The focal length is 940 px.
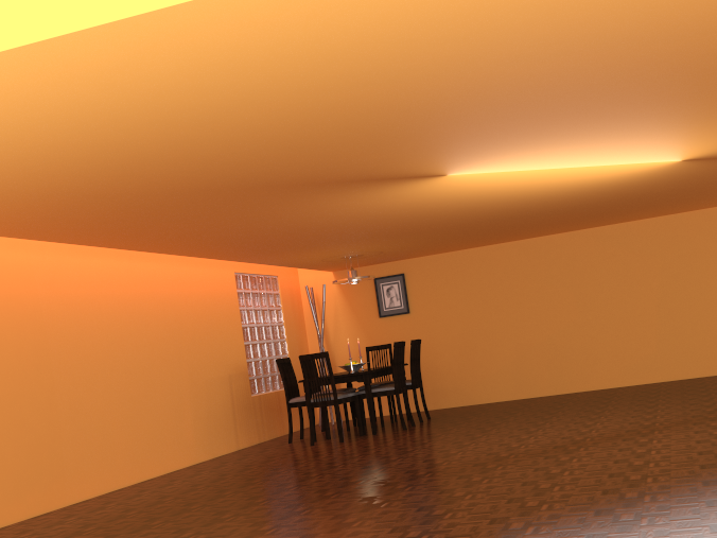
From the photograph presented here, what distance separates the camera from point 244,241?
7.25m

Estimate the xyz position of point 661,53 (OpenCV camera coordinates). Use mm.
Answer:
(1153, -819, 3585)

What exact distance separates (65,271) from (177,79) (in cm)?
405

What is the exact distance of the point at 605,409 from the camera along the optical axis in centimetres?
767

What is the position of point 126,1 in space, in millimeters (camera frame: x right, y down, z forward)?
(-612, -705, 2565)

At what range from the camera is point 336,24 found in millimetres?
2822

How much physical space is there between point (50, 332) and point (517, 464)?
335 cm

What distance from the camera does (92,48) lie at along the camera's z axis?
9.04ft

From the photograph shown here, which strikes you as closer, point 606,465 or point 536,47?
point 536,47

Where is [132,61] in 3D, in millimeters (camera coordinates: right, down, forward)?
(-679, -623, 2902)

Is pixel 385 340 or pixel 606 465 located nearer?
pixel 606 465

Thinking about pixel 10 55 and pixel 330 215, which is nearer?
pixel 10 55

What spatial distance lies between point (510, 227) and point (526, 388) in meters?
2.14

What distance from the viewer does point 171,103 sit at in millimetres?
3392

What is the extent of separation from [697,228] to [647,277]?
70cm

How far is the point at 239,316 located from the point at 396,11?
6.82 meters

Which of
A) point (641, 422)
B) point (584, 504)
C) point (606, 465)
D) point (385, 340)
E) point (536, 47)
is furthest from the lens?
point (385, 340)

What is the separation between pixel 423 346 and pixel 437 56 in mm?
7416

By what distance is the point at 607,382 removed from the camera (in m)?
9.83

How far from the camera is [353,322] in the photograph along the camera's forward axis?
35.3 ft

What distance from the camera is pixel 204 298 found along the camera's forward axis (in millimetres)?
8733

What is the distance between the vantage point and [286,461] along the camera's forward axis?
23.7 ft

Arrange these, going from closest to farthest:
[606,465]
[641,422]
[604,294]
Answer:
[606,465]
[641,422]
[604,294]
